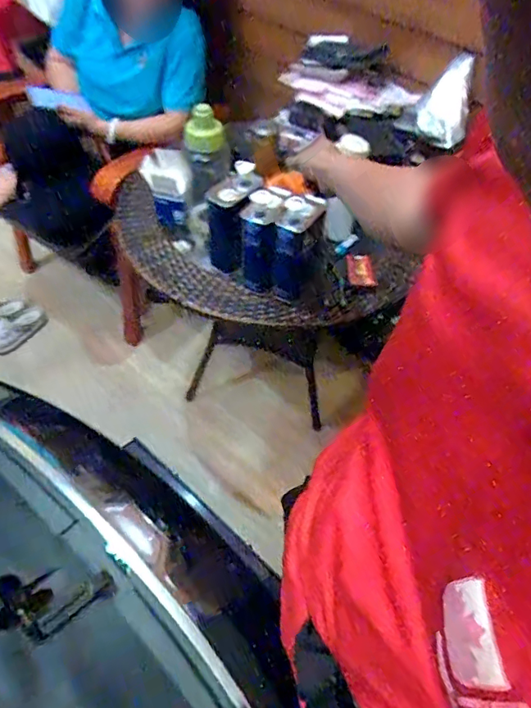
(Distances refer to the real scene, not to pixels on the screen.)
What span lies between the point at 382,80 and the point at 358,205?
0.40 m

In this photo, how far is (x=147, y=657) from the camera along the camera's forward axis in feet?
2.20

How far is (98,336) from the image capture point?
202.4 centimetres

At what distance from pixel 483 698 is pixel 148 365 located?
1858 mm

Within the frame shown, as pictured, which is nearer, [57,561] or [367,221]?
[57,561]

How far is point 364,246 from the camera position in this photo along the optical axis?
1.20 meters

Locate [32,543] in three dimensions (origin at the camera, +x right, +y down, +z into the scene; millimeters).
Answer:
(-336, 273, 721)

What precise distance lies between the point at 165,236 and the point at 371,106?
616mm

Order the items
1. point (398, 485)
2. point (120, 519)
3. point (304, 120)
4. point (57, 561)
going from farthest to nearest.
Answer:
point (304, 120)
point (120, 519)
point (57, 561)
point (398, 485)

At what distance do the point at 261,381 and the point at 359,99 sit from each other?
0.96 metres

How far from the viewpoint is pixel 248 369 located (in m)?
1.81

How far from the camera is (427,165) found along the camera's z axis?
118.0cm

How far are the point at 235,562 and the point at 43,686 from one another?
1.044 ft

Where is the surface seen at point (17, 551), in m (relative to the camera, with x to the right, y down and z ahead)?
(-0.348, 0.278, 0.703)

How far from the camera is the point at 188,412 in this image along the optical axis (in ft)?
5.78

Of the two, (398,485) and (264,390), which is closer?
(398,485)

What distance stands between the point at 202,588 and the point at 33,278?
1.51m

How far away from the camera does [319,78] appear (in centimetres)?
132.9

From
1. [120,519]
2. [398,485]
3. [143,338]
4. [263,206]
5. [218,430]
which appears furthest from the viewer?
[143,338]

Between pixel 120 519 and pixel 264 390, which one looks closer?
pixel 120 519

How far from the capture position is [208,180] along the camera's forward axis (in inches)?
47.39

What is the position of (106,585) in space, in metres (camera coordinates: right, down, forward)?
(-0.226, 0.329, 0.711)

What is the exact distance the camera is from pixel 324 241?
1.15 m
